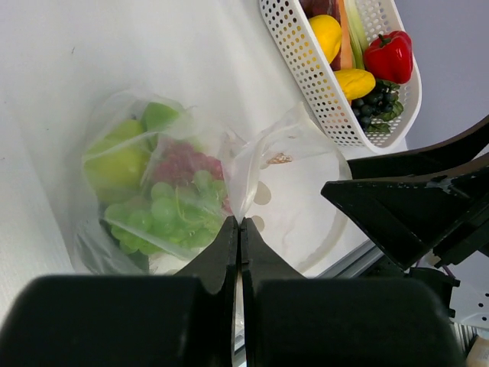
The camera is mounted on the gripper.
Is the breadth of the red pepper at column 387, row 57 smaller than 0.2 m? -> Yes
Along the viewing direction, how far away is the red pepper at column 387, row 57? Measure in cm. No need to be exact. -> 50
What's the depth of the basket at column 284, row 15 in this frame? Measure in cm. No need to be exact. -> 41
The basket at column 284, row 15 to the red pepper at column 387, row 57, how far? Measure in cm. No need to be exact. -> 21
